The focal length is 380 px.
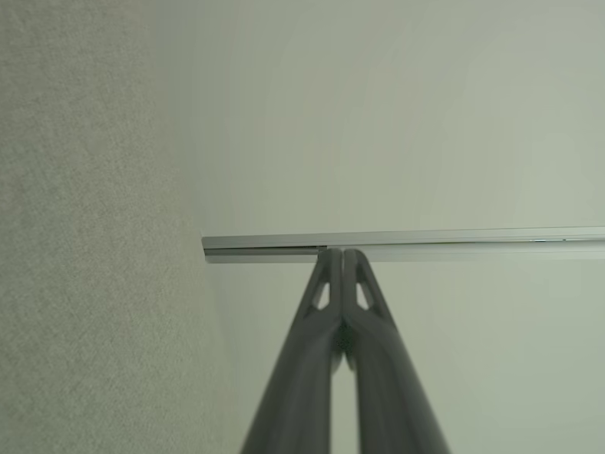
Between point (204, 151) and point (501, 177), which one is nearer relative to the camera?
point (501, 177)

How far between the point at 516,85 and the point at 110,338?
604mm

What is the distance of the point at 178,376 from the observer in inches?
13.86

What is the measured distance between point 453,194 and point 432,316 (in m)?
0.247

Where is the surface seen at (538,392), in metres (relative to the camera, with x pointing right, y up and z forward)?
(0.506, -0.357, 0.735)

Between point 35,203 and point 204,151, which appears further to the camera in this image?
point 204,151

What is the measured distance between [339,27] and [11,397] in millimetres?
572

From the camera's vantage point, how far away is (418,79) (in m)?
0.564

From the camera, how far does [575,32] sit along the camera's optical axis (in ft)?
1.629

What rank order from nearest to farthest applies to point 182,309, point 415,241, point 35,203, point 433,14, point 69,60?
point 35,203
point 69,60
point 182,309
point 433,14
point 415,241

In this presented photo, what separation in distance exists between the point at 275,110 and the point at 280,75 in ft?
0.181

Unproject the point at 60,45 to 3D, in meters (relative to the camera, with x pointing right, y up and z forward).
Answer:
(-0.138, 0.104, 0.229)

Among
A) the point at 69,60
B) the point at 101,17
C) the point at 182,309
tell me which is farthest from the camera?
the point at 182,309

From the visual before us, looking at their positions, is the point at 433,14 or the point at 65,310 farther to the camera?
the point at 433,14

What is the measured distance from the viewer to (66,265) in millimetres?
224

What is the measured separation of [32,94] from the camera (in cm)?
20.8

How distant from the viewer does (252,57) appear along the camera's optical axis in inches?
24.26

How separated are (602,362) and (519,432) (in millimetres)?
243

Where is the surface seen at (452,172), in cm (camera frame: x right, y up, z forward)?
(25.1, 9.2, 60.3)

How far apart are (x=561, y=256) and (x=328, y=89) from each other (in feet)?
1.682

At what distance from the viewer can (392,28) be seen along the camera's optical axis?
1.794 ft

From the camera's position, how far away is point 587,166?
56.2 centimetres

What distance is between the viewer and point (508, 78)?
1.759 ft
